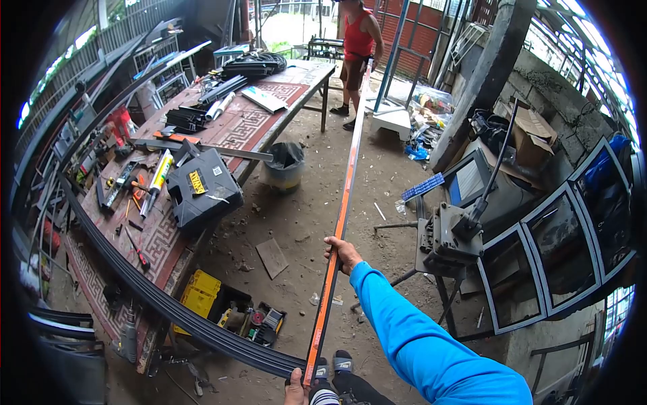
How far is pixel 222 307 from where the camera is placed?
3.535ft

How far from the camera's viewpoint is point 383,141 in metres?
2.152

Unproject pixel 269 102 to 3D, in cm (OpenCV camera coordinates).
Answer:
(-35.3, -61.7, 112.4)

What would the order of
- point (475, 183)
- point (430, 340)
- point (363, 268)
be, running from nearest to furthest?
point (430, 340) → point (363, 268) → point (475, 183)

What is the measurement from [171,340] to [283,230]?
1099mm

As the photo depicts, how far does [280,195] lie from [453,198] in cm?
151.1

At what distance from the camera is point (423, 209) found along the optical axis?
5.362 ft

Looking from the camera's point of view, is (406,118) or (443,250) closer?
(443,250)

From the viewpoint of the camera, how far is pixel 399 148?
2086 millimetres

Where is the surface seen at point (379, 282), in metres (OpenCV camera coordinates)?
(0.123, 0.186, 0.457)

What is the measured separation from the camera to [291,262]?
1396 millimetres

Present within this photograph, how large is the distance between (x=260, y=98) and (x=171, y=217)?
0.899m

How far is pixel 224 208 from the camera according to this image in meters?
0.665

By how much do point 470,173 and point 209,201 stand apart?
5.534ft

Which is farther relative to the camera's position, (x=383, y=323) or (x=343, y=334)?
(x=343, y=334)

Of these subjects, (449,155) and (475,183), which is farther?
(449,155)

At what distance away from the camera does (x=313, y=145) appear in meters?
2.062

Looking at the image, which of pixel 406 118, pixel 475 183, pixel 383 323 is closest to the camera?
pixel 383 323

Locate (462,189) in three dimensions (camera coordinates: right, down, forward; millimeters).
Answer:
(1114, -120, 1457)

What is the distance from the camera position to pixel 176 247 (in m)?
0.608

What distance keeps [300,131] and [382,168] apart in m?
0.978

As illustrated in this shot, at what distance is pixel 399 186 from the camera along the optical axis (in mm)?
1812

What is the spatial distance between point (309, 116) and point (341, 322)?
2135 millimetres
